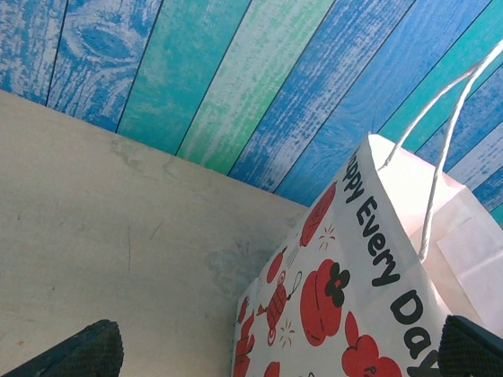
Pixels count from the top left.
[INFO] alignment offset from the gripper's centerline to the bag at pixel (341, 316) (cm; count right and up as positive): [3.8, -8.0]
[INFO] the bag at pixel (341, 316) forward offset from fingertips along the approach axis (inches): 3.7
